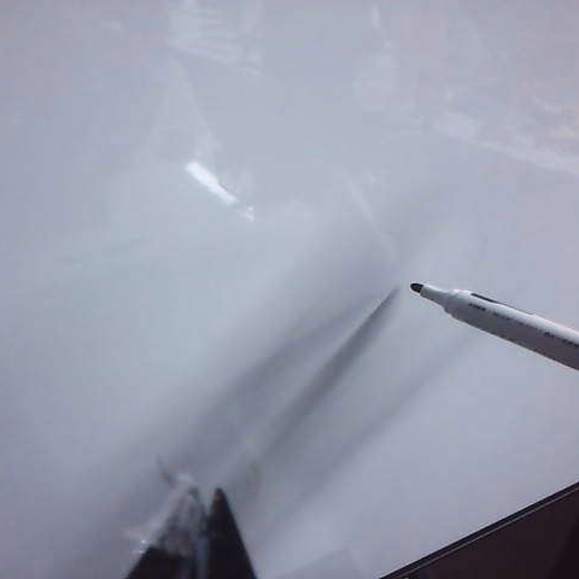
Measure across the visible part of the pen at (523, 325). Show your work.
True span ≈ 1.4 cm
Opposite edges: (516, 344), (528, 314)
Span in the image = sqrt((528 - 516)^2 + (344 - 314)^2) = 32 px
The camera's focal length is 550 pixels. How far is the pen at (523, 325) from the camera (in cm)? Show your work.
Depth = focal length * true span / span in the image = 550 * 1.4 / 32 = 24.1 cm
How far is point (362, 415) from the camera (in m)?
0.339
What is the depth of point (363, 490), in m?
0.378
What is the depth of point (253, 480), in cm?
32.6
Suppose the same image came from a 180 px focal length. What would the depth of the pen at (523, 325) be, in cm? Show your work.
Depth = focal length * true span / span in the image = 180 * 1.4 / 32 = 7.9 cm
